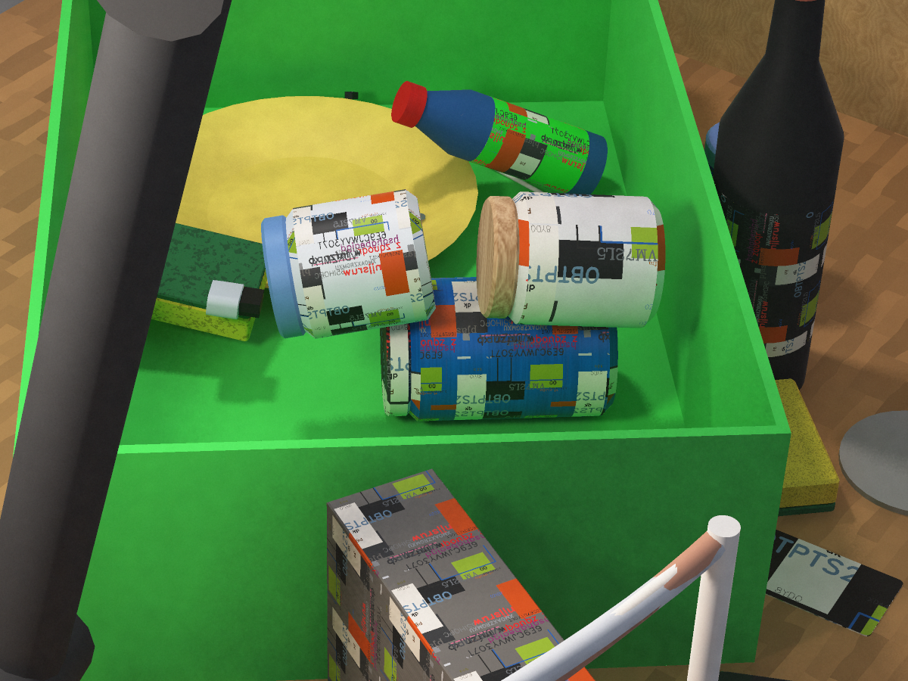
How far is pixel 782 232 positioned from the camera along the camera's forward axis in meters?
1.378

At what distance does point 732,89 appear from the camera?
1.769 meters

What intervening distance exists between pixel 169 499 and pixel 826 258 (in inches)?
23.87

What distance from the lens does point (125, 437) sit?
1.413 m

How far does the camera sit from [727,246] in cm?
130.8

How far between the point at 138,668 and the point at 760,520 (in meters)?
0.350

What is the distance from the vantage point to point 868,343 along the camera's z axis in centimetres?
151.7

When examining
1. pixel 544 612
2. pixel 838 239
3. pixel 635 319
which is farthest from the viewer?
pixel 838 239

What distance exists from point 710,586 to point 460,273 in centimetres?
68.9

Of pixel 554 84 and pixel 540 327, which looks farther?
pixel 554 84

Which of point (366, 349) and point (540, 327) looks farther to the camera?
point (366, 349)

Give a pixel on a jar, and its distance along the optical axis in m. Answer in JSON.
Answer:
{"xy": [570, 259], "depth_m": 1.318}

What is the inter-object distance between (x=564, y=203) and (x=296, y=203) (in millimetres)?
326

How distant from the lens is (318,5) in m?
1.672

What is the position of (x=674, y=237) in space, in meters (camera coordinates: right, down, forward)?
(0.142, -0.067, 1.458)

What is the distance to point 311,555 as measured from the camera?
1.202 metres

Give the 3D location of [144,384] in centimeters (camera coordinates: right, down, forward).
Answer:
(-19.9, 2.8, 145.5)

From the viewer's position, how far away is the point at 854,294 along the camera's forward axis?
1.561 meters
